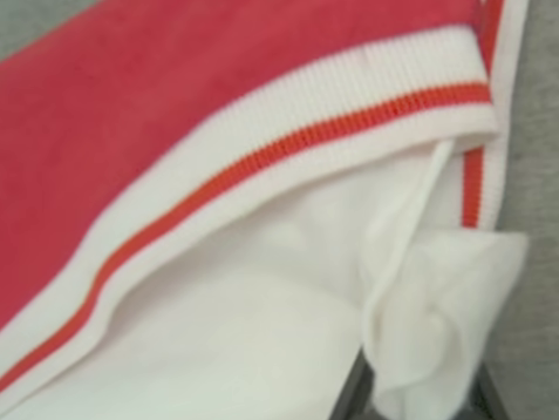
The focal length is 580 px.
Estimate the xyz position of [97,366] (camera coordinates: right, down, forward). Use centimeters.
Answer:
(-3.5, 3.1, 11.8)

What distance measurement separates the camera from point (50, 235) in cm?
12.7

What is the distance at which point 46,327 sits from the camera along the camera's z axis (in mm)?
123

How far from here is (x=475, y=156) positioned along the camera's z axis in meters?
0.094

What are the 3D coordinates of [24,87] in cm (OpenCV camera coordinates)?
(-5.2, -2.5, 13.6)

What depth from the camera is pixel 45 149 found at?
13.2 centimetres

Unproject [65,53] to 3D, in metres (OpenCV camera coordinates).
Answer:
(-0.043, -0.032, 0.134)

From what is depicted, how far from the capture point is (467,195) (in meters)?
0.093

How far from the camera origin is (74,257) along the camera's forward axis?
0.401 ft

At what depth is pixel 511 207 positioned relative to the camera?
97 millimetres

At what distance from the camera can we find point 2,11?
0.157m

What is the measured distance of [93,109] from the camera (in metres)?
0.128
